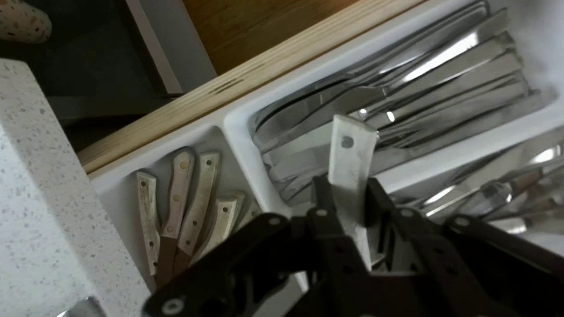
Under 0.33m from the camera, the knife at (352, 152)? Return a boolean. true
From where this photo was taken, how far away is point (58, 210)? around 0.197m
Out of point (461, 202) and point (387, 206), which is closer in? point (387, 206)
Looking at this photo, what's the depth of point (496, 45)? around 0.260m
Based on this photo, what's the distance between the knife at (352, 152) and point (387, 206)? around 0.034m
Compute the depth of point (176, 262) in camera coordinates. around 0.341m
the camera and point (529, 199) more than 0.15m apart? Return a boolean. true
